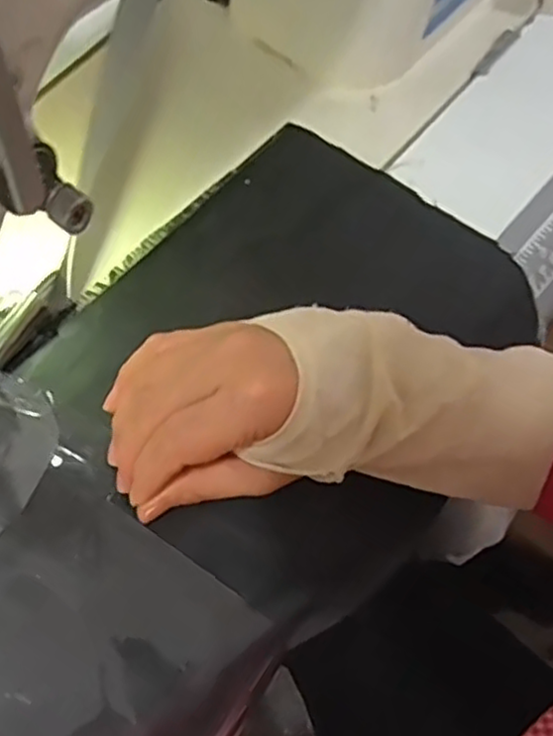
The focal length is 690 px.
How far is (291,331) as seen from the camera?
0.30 meters

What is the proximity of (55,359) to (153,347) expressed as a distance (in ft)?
0.20

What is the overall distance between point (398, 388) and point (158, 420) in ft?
0.33

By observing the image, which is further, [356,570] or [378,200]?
[378,200]

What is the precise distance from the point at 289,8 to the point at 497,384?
25.4 cm

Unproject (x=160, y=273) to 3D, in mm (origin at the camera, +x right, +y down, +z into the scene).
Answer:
(-62, -45, 373)

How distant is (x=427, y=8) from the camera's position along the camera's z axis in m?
0.43

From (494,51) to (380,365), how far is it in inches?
10.47

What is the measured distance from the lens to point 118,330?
347 millimetres

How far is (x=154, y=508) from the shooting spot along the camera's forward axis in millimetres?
294

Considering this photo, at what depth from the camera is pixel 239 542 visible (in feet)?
0.98

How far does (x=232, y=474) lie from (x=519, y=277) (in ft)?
0.64

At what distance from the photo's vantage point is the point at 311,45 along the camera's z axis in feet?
1.46

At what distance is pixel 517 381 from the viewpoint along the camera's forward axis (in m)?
0.32

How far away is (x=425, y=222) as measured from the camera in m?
0.41

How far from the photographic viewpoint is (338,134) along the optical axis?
0.43 metres

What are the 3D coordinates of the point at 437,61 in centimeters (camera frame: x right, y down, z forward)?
(8.8, -16.9, 47.4)

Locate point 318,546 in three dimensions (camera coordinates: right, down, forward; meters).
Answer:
(0.019, 0.083, 0.313)

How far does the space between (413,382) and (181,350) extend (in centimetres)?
9.7
